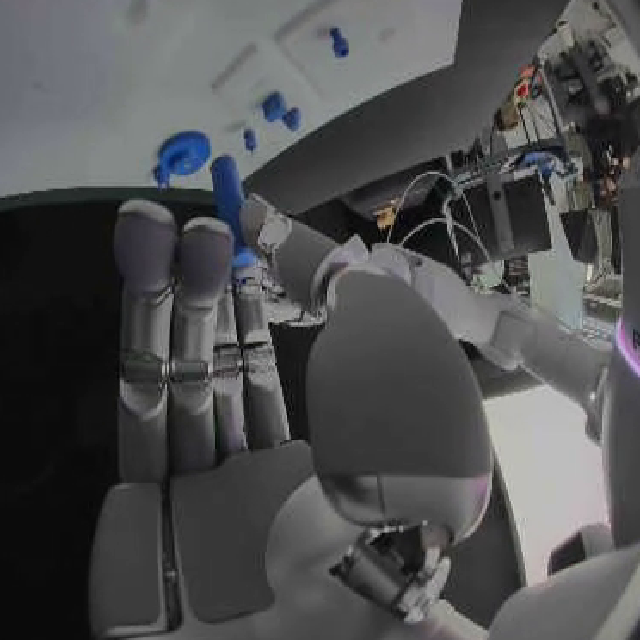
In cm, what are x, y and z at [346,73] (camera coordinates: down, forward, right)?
(-20.5, 19.0, 3.5)

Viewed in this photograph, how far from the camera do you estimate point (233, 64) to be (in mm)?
136

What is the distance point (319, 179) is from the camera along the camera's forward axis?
20.58 inches

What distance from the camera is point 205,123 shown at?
0.622 feet

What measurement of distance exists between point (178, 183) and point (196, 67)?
188 millimetres

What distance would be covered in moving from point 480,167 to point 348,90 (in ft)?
3.472

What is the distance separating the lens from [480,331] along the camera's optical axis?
404 millimetres

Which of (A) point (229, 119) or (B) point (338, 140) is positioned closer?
(A) point (229, 119)

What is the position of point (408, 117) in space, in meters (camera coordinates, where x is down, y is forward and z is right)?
(-0.271, 0.326, 0.160)

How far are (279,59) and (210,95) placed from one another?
0.226 feet

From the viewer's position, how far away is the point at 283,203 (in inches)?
23.68

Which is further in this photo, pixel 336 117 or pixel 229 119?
pixel 336 117

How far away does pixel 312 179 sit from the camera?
50.7cm

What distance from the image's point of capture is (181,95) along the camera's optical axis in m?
0.140

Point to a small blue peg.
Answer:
(229, 196)

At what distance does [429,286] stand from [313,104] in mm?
289

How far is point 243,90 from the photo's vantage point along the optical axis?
168 mm

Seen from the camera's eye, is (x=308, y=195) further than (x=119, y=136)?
Yes
